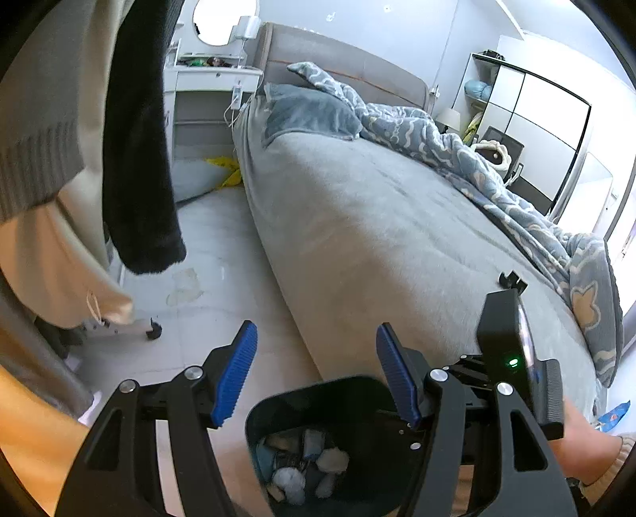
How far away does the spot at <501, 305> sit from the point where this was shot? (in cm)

13.2 cm

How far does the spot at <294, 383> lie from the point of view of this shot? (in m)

0.573 m

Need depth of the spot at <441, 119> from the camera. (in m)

1.964 m

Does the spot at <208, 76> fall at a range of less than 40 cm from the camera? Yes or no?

no

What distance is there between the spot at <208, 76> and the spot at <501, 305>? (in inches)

59.5 in

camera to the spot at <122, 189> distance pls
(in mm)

261 mm

